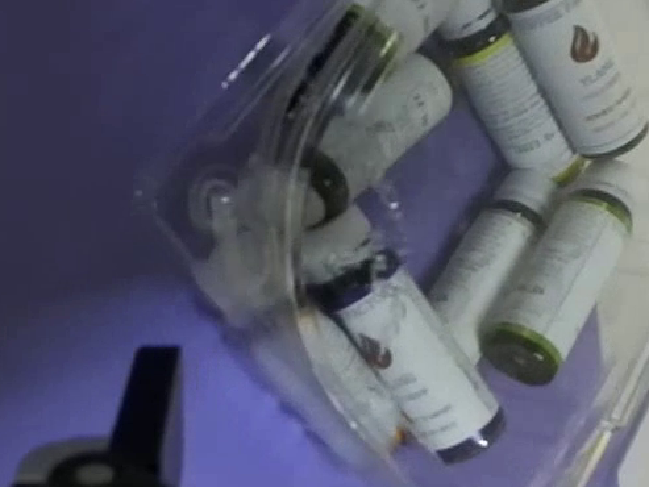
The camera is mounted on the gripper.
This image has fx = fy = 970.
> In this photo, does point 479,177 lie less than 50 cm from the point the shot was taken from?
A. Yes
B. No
A
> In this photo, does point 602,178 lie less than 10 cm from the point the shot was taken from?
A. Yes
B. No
B
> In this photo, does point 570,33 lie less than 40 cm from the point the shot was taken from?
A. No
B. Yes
B
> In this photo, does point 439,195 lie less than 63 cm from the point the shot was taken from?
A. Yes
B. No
A
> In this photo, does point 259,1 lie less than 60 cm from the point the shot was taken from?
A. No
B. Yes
B
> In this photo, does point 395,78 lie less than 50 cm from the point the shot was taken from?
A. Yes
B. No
A
